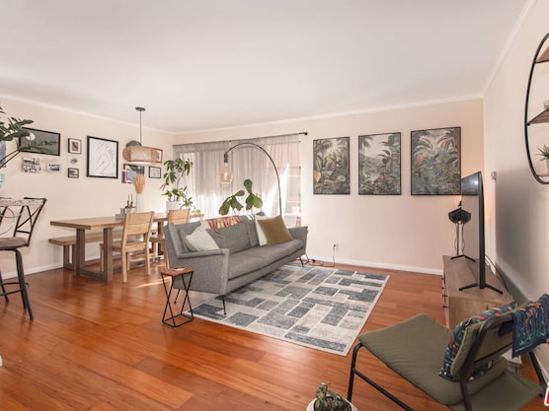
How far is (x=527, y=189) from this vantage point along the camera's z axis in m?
2.26

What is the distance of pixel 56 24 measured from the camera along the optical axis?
2445 mm

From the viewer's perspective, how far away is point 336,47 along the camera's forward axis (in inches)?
112

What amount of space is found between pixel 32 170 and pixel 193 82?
2850mm

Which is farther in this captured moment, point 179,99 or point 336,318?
point 179,99

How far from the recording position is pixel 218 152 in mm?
6270

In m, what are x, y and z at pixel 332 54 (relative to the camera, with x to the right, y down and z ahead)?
(0.57, -1.48, 2.98)

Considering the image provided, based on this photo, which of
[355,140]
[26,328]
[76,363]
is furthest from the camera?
[355,140]

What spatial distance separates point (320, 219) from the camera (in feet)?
17.5

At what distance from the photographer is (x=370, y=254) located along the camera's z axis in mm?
4898

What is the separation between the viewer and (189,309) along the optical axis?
10.5 feet

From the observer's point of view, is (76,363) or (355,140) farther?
(355,140)

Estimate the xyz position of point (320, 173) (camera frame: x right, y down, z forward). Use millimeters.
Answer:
(799, -549, 5270)

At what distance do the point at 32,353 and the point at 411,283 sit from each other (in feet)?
13.2

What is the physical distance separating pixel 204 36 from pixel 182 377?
8.78 ft

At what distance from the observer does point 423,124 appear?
4495mm

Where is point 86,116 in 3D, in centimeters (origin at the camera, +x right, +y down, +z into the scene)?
(-317, -150, 516)

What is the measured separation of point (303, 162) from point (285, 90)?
1.66 meters

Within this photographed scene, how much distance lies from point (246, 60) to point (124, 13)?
3.83ft

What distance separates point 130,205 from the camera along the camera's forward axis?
16.0ft

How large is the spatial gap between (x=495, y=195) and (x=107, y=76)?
463cm

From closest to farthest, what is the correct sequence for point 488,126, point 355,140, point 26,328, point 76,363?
point 76,363 → point 26,328 → point 488,126 → point 355,140
